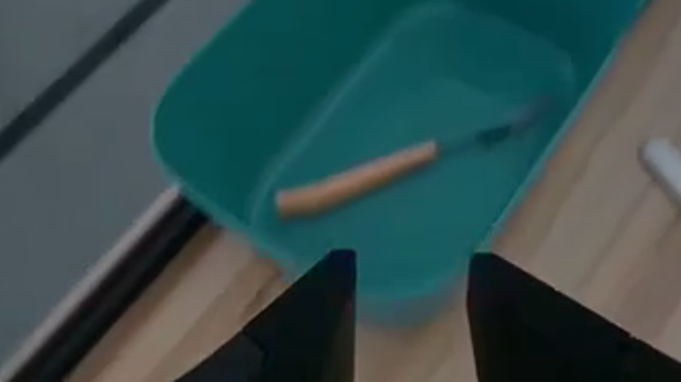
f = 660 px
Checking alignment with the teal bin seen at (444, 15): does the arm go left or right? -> right
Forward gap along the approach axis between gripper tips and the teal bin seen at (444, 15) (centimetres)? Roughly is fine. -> approx. 42 centimetres
